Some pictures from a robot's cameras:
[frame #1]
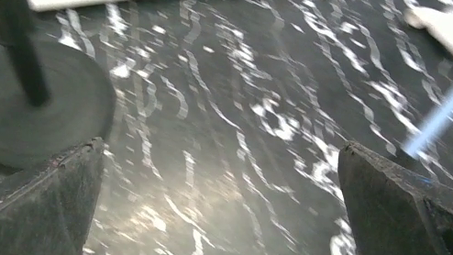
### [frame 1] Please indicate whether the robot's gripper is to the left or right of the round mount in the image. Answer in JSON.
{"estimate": "right"}

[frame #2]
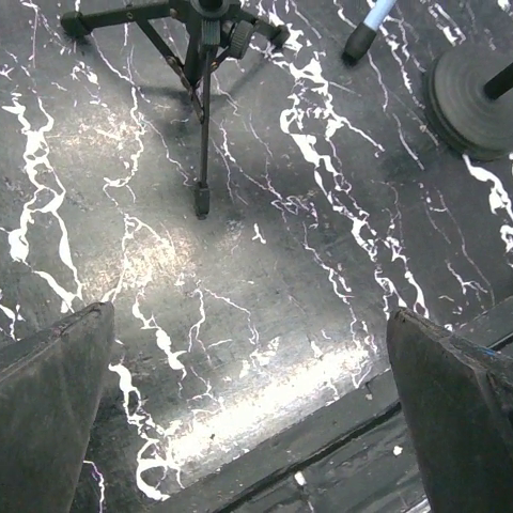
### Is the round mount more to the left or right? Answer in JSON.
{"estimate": "right"}

